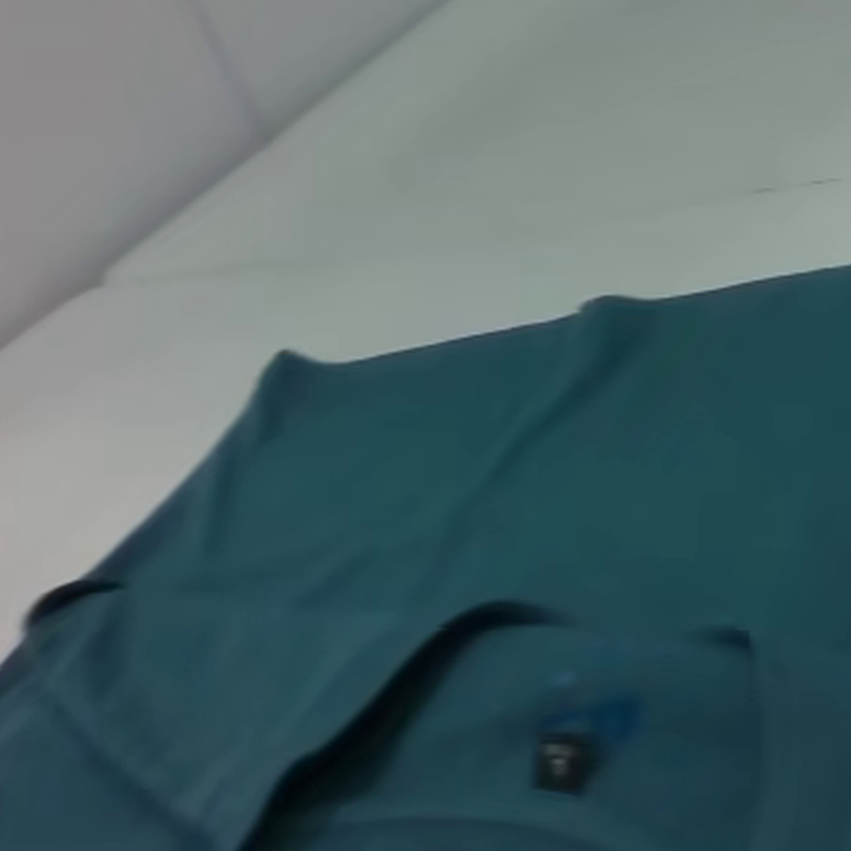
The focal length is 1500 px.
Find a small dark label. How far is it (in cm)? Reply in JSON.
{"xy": [566, 755], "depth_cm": 40.2}
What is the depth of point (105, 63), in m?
1.07
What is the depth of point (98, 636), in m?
0.57
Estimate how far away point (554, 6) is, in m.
1.14
